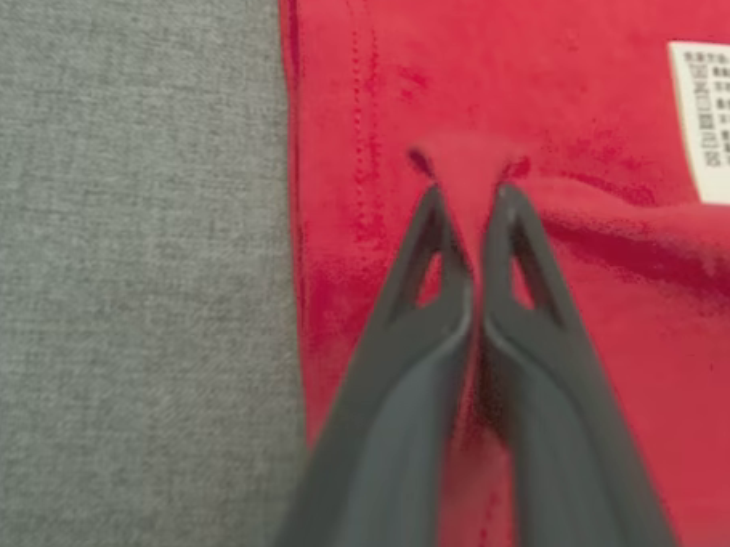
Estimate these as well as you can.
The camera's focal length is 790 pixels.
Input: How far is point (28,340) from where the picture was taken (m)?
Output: Somewhere near 0.142m.
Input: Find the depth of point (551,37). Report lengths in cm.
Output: 18.3cm.
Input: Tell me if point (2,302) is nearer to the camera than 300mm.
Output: yes
